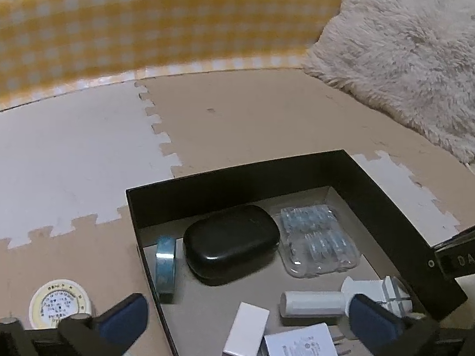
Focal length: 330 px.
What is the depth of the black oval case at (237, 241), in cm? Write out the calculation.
Physical span ≈ 7.8 cm
Edges: (186, 262), (277, 226)
Apparent span = sqrt((277 - 186)^2 + (262 - 226)^2) = 98 px
Depth = focal length * physical span / apparent span = 330 * 7.8 / 98 = 26.3 cm
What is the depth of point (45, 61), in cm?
38.9
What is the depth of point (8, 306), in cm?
21.4
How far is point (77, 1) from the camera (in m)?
0.330
